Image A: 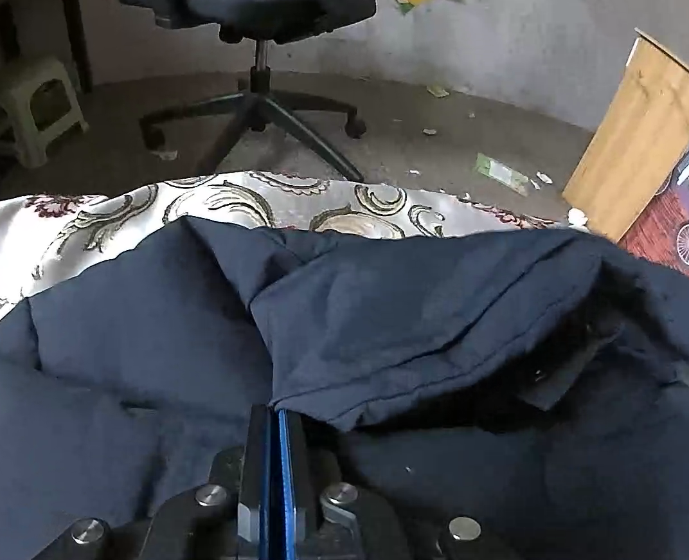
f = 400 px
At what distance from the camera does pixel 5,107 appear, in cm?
75.1
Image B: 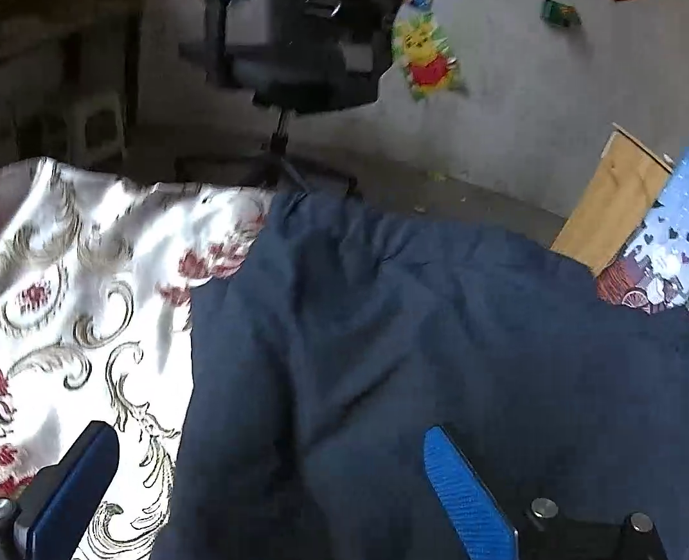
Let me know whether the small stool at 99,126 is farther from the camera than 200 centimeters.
No
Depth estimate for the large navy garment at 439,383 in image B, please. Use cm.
16.9
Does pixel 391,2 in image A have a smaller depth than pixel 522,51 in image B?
Yes
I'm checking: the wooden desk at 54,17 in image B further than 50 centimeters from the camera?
Yes
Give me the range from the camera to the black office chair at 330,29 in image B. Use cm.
78.6
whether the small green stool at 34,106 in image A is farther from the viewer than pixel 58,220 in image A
Yes
